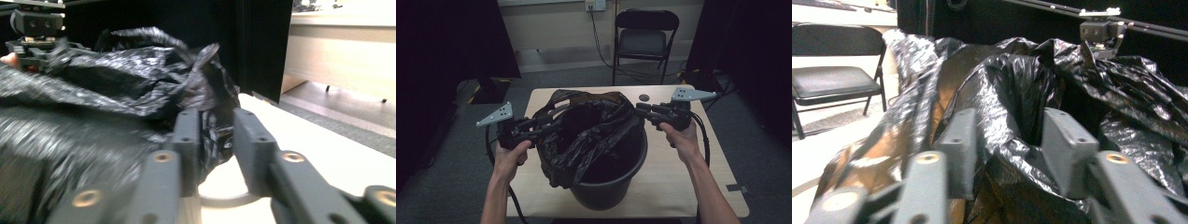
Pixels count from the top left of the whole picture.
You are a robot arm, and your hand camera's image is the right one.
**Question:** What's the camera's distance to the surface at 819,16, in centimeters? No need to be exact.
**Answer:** 125 centimeters

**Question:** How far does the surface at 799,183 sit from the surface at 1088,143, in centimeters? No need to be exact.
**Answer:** 47 centimeters

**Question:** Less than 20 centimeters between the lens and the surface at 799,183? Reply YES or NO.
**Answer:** NO

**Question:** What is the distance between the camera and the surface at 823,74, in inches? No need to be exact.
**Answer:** 47 inches

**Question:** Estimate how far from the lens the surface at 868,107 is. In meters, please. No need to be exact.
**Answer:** 1.63 meters

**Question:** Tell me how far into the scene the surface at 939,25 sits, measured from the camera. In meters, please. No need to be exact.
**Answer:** 1.63 meters

